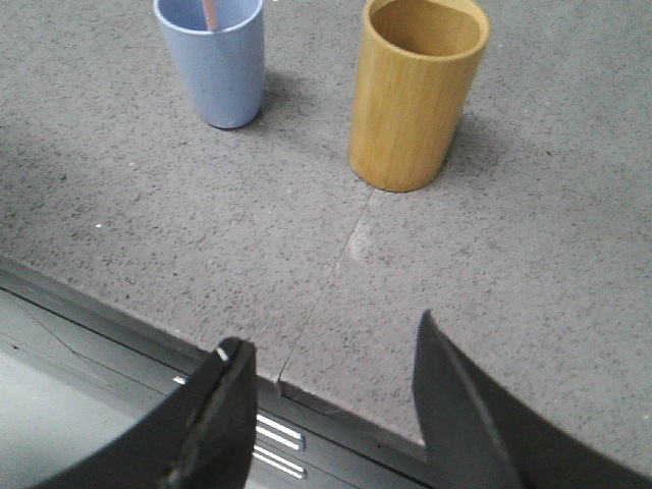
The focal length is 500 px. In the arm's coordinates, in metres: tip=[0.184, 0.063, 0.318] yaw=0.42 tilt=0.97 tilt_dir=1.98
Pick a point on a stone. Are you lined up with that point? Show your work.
Stone: pixel (335, 270)
Going straight down, the gripper lands: below the image
Offset right in the image ≈ 0.007 m
Offset up in the image ≈ 0.148 m
Image right, in the arm's axes = (cos(yaw), sin(yaw)) = (cos(0.42), sin(0.42)) = (0.913, 0.408)
Image up, in the arm's axes = (-sin(yaw), cos(yaw)) = (-0.408, 0.913)
Move = offset right · image right + offset up · image up = 0.007 · (0.913, 0.408) + 0.148 · (-0.408, 0.913) = (-0.054, 0.138) m
New position = tip + move = (0.184, 0.063) + (-0.054, 0.138) = (0.130, 0.201) m
Length of the move = √((-0.054)² + 0.138²) = 0.148 m
Lined up (within 0.02 m)? 0.148 ≥ 0.02, so no
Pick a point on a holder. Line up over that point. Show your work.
Holder: pixel (416, 92)
Going straight down, the gripper lands: below the image
Offset right in the image ≈ 0.057 m
Offset up in the image ≈ 0.216 m
Image right, in the arm's axes = (cos(yaw), sin(yaw)) = (cos(0.42), sin(0.42)) = (0.913, 0.408)
Image up, in the arm's axes = (-sin(yaw), cos(yaw)) = (-0.408, 0.913)
Move = offset right · image right + offset up · image up = 0.057 · (0.913, 0.408) + 0.216 · (-0.408, 0.913) = (-0.036, 0.220) m
New position = tip + move = (0.184, 0.063) + (-0.036, 0.220) = (0.148, 0.283) m
Length of the move = √((-0.036)² + 0.220²) = 0.223 m
Lined up before the move (within 0.02 m)? 0.223 ≥ 0.02, so no
